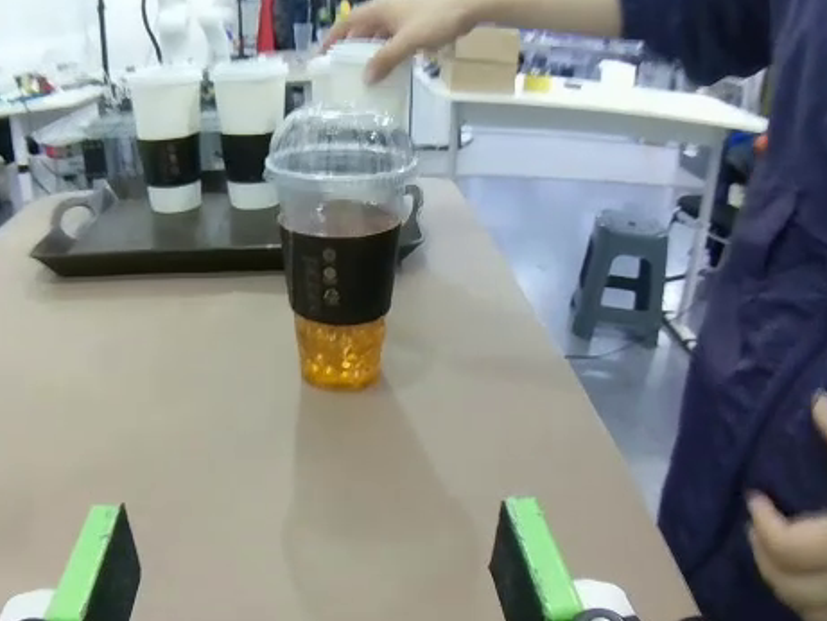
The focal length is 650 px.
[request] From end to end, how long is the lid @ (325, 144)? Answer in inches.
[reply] 3.2 in.
